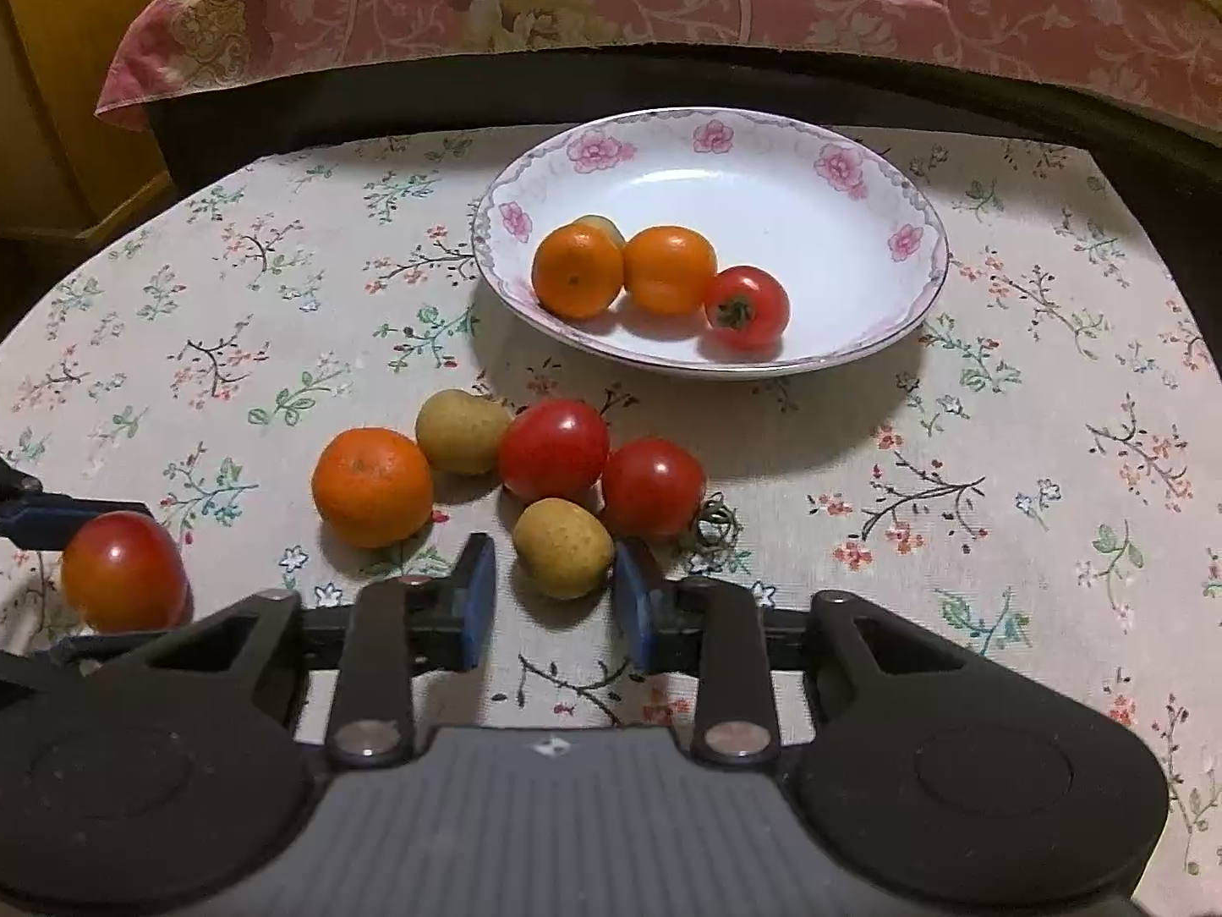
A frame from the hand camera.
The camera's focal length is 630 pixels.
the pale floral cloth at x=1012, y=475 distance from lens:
16.6 centimetres
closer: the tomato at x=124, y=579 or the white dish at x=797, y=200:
The tomato
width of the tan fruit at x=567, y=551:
2.1 centimetres
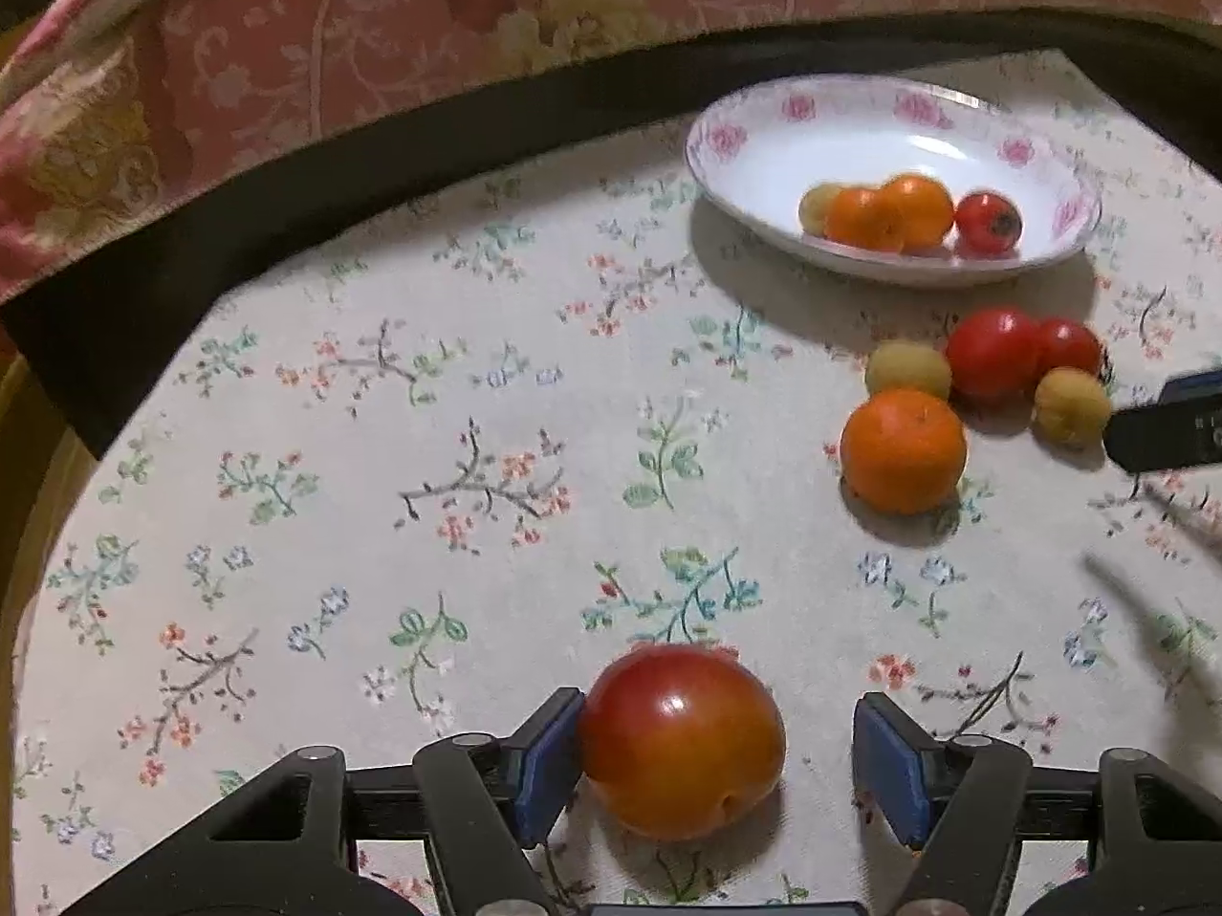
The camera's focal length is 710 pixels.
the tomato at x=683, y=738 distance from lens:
13.0 centimetres
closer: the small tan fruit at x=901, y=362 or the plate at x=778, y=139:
The small tan fruit
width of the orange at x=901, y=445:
3.6 centimetres
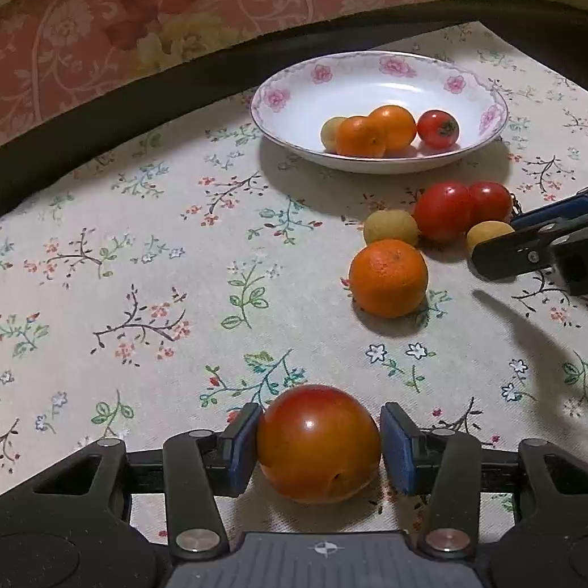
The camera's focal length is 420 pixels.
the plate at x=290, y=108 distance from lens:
30.0 centimetres
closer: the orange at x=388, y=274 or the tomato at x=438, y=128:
The orange
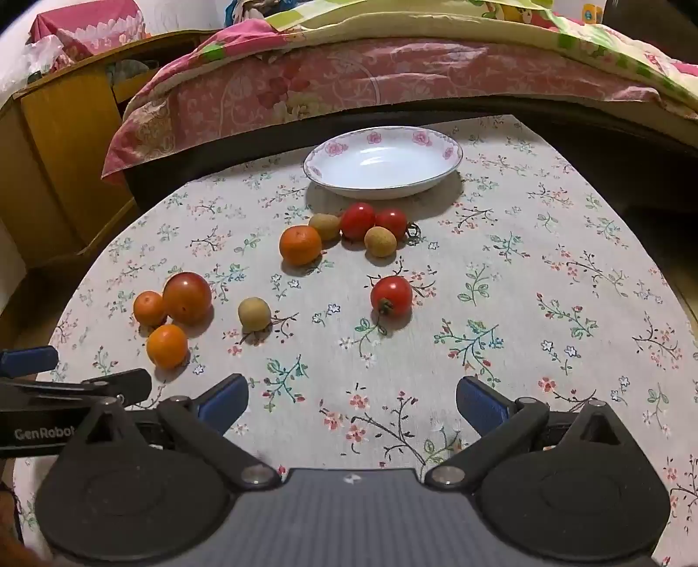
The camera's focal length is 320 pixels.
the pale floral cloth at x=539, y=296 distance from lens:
21.9 centimetres
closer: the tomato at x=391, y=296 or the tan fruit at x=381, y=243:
The tomato
